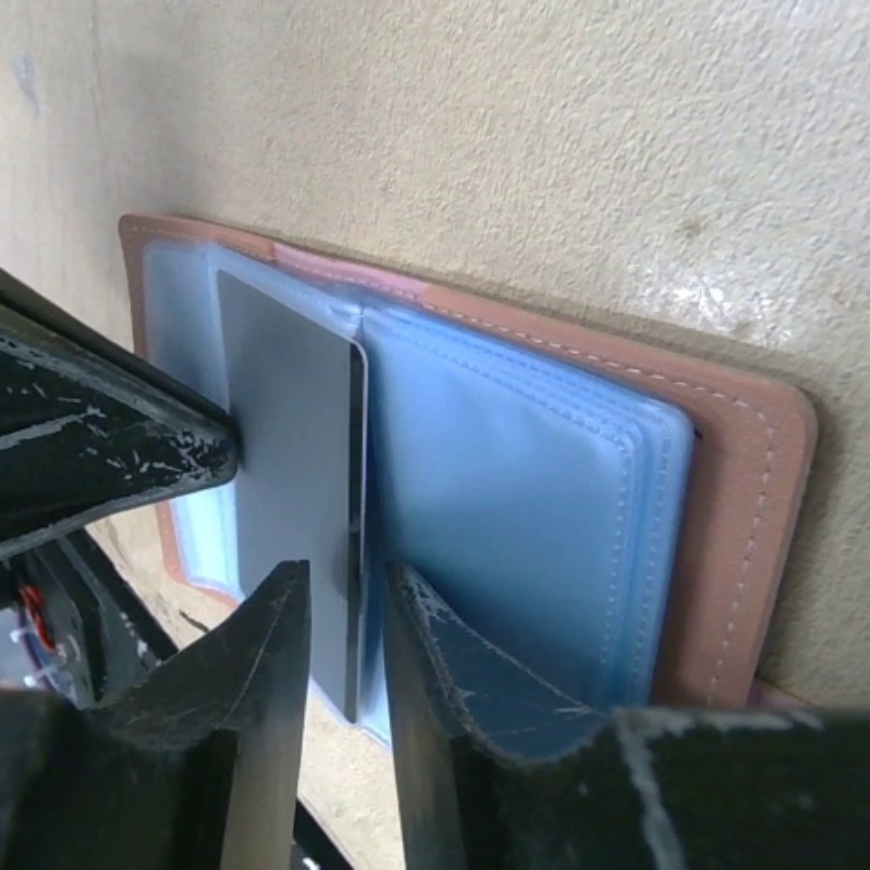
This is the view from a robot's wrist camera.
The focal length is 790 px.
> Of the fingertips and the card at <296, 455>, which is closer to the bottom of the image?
the fingertips
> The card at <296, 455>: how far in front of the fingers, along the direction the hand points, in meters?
0.024 meters
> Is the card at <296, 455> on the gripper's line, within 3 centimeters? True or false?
true
